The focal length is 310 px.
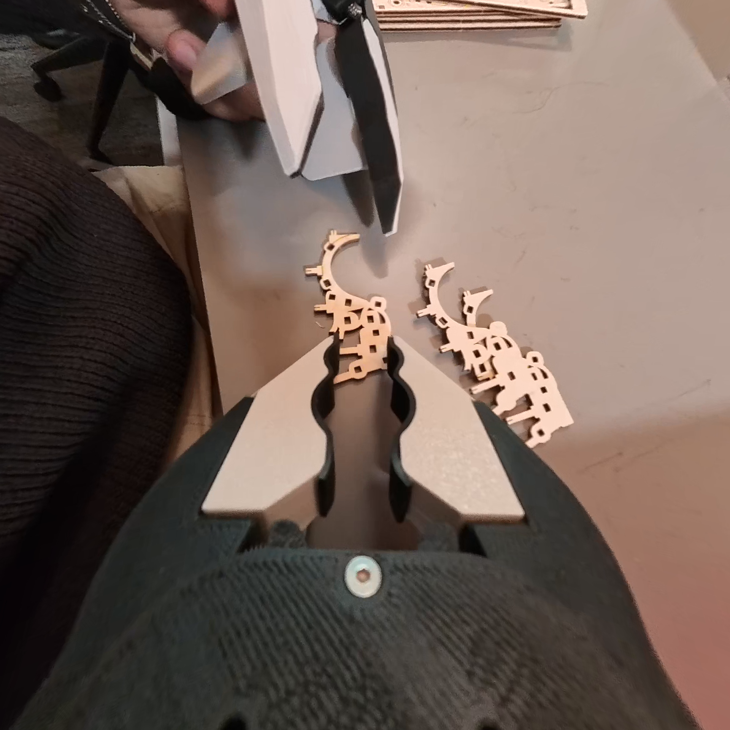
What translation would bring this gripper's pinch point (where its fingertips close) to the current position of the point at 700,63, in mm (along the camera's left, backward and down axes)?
(-264, -89, -223)

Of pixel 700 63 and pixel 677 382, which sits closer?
pixel 677 382

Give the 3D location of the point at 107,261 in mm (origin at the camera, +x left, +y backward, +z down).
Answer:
(145, -173, -58)

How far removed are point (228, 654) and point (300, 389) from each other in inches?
2.50

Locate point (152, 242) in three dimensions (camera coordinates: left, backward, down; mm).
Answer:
(140, -201, -81)

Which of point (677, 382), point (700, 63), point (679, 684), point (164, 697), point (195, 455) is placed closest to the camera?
point (164, 697)

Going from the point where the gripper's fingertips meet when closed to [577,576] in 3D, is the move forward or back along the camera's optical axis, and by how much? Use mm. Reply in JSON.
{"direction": "back", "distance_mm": 99}

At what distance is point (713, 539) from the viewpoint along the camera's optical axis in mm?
144

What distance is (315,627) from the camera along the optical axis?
4.4cm

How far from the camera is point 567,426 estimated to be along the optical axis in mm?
154

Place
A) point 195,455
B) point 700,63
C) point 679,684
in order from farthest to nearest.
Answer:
point 700,63 > point 679,684 > point 195,455

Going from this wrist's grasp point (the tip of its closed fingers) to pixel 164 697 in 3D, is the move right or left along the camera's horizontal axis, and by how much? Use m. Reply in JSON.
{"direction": "left", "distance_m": 0.025}

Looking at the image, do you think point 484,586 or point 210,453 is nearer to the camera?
point 484,586

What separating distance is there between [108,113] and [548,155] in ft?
4.536

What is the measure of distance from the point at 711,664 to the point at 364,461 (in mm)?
169

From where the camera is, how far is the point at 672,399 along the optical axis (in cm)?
16.2

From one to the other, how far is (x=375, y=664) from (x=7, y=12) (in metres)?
0.346

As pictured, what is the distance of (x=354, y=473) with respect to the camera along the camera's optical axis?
14.1 cm

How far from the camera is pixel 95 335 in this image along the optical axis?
16.0cm

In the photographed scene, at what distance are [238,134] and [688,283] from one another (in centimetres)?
28.9

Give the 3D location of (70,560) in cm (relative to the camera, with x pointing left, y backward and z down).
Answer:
(15.2, -15.8, 10.1)

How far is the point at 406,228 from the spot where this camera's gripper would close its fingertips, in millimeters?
76

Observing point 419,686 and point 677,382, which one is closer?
point 419,686

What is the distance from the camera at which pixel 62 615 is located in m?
0.157

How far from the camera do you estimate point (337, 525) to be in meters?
0.135

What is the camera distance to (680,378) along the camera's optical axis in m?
0.166

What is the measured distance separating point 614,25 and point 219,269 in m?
0.366
